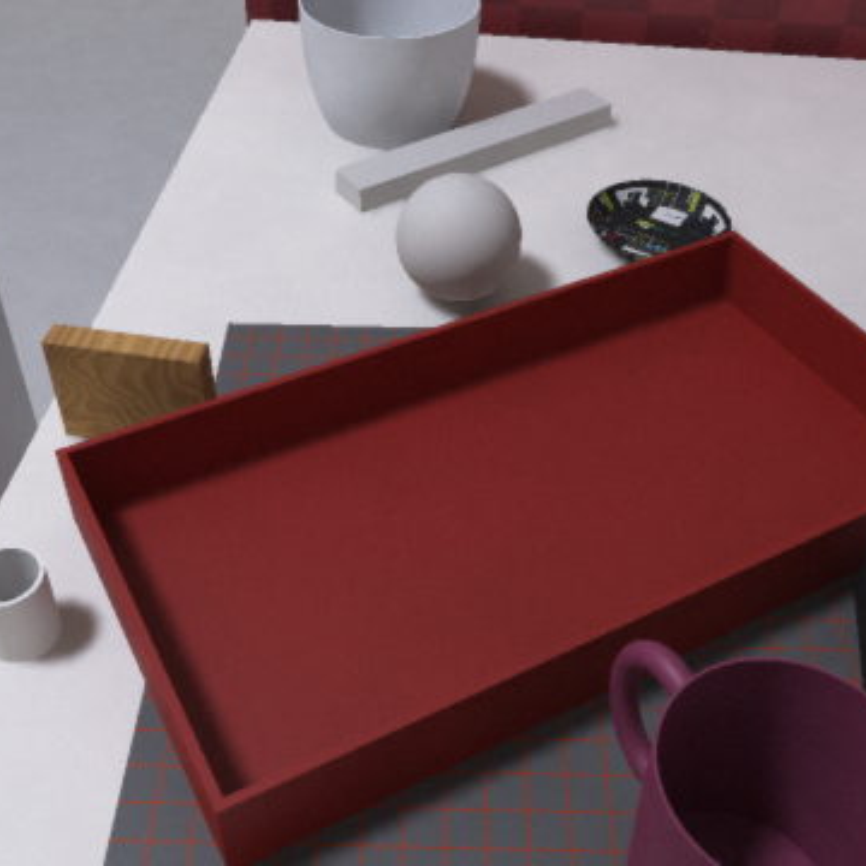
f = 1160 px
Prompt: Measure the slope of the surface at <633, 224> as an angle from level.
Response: 0 deg

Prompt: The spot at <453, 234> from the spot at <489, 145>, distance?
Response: 0.161 m

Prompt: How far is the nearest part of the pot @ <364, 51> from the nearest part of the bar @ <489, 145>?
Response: 0.011 m

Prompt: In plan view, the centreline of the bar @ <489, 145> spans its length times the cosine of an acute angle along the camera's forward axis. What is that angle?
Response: 54 deg

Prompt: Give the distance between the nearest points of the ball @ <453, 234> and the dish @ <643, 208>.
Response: 0.055 m

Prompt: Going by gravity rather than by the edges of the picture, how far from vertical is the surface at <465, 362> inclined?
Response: 0 deg

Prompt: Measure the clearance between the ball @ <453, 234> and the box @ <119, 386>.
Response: 0.132 m

